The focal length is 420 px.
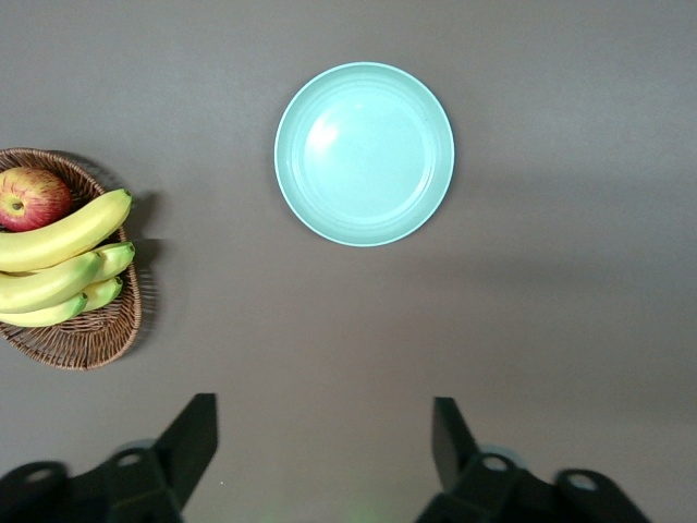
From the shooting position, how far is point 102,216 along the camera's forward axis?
0.453 m

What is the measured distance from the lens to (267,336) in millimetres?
560

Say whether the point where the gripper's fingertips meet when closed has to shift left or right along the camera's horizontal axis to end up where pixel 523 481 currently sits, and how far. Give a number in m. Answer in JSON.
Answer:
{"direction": "right", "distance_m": 0.053}

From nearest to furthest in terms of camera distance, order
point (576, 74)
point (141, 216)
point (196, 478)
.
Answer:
point (196, 478), point (576, 74), point (141, 216)

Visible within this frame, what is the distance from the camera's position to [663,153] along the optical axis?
18.59 inches

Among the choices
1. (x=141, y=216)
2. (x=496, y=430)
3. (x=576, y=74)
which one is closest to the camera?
(x=576, y=74)

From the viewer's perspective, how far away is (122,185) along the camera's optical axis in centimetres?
51.1

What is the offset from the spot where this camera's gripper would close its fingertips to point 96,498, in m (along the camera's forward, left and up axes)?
(-0.065, 0.051, 0.007)

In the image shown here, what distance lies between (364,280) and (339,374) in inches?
5.45

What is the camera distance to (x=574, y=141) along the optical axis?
47.3 centimetres

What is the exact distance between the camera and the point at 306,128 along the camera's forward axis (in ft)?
1.551

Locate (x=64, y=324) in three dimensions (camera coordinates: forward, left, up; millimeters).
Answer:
(556, 381, -77)

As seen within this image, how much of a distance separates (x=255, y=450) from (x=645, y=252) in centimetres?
58.3

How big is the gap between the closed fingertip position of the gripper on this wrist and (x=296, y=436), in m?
0.481

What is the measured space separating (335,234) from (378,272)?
0.246 feet

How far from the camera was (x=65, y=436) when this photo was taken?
0.624m

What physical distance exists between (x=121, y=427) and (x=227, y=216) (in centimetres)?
36.5

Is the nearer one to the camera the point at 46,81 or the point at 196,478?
the point at 196,478

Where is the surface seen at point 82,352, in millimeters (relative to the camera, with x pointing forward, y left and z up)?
(555, 357, -114)

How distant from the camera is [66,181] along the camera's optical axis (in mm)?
503

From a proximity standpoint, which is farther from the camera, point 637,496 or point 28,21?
point 637,496

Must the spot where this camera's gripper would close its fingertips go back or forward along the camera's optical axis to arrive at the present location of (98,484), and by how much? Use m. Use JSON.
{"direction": "back", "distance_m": 0.061}

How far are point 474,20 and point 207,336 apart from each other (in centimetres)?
49.5

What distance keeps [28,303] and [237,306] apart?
0.222 metres

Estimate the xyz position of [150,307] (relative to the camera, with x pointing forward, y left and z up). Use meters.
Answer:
(0.556, 0.266, -0.055)

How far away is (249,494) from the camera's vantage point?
25.18 inches
